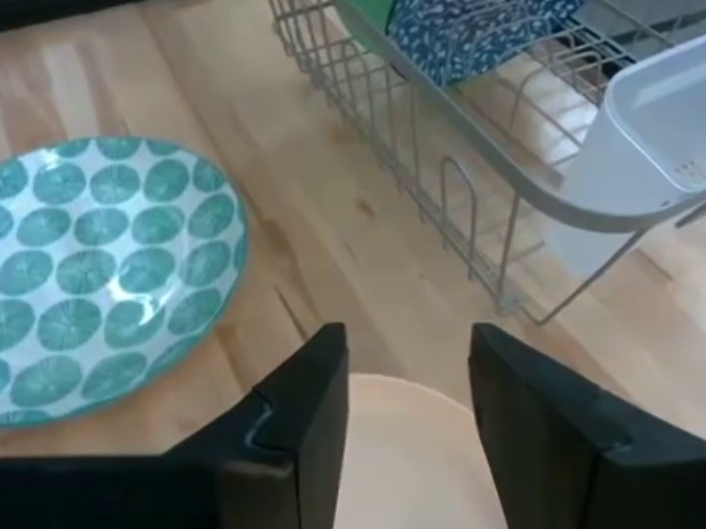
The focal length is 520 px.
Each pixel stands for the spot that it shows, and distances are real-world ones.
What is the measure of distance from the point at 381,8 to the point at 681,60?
0.566 feet

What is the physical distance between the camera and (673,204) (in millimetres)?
183

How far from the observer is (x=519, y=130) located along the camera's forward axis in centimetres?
42.3

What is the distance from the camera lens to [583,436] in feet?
0.203

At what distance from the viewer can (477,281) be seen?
336mm

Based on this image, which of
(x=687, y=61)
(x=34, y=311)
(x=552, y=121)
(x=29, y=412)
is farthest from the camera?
(x=552, y=121)

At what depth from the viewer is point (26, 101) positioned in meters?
0.447

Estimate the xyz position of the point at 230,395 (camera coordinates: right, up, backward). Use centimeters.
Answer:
(-6.7, -7.2, -29.3)

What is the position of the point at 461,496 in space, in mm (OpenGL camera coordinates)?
(54, -116, -259)

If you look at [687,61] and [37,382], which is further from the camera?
[37,382]

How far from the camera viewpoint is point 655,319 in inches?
12.47

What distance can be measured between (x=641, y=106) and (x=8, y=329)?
0.364m

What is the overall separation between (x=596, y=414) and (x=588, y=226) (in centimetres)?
14.8

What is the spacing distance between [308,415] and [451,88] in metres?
0.437

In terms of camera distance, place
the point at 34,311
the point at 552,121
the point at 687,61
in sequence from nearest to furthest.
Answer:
the point at 687,61
the point at 34,311
the point at 552,121

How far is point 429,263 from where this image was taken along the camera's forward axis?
1.129ft

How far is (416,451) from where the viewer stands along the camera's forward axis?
0.892 feet

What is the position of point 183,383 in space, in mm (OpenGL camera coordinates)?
(-94, -67, -296)

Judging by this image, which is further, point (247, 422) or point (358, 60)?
point (358, 60)

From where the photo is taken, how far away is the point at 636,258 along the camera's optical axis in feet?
1.131

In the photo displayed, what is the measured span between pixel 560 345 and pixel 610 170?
0.112m

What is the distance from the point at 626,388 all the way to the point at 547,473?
259mm

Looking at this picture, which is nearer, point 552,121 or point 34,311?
point 34,311
